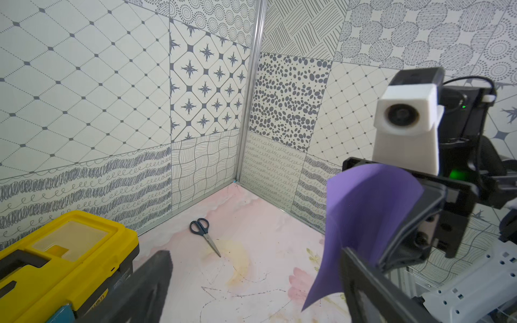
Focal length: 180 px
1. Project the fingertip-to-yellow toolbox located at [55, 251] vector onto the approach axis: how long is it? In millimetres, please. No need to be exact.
159mm
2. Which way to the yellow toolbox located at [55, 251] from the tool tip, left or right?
left
